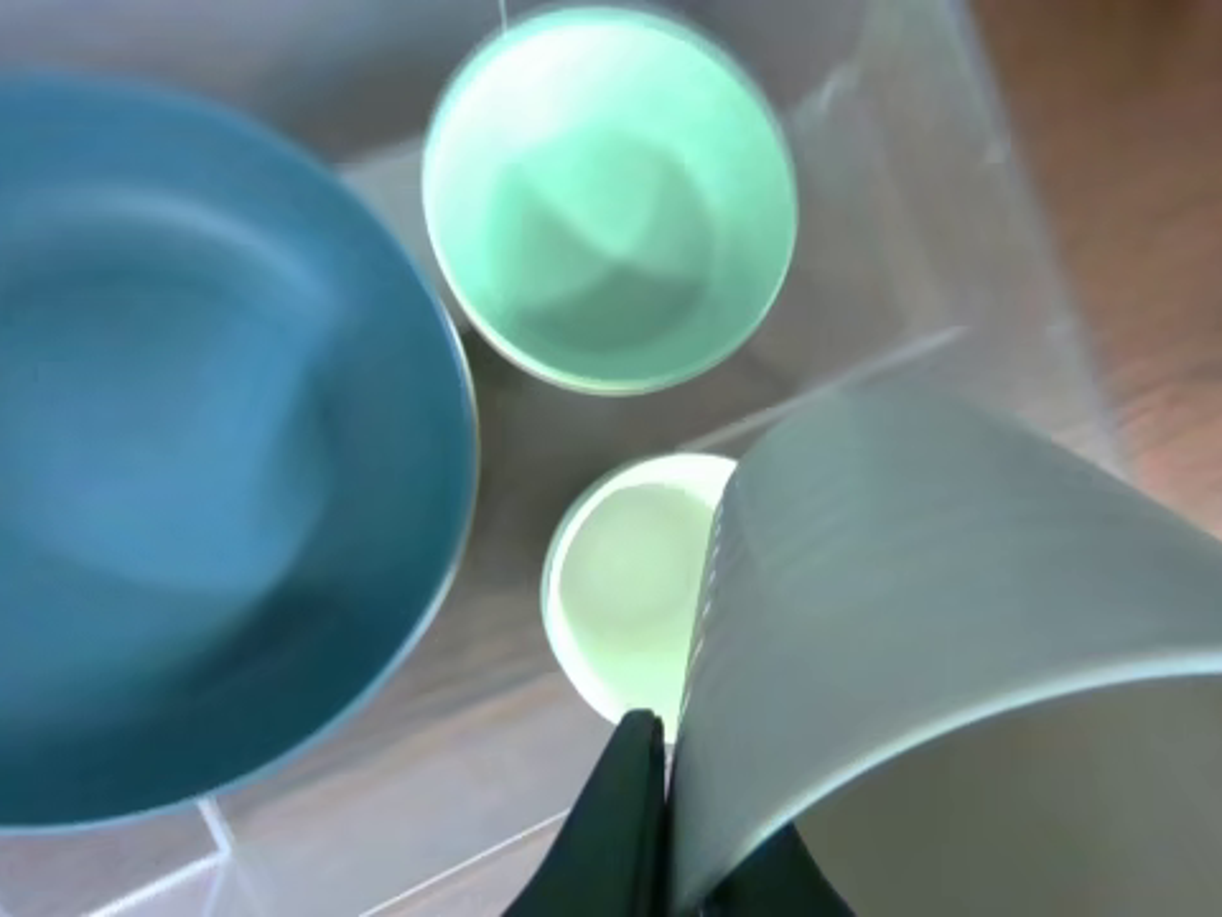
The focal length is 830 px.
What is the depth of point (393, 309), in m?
0.262
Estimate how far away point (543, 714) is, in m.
0.324
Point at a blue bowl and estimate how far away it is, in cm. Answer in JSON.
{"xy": [171, 406], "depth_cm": 27.0}
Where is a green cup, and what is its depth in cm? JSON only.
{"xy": [609, 164], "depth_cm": 29.6}
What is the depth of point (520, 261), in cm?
29.8
